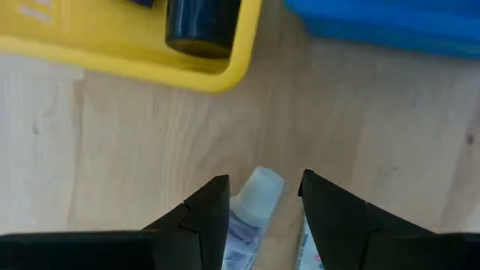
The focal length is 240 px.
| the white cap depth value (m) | 0.11 |
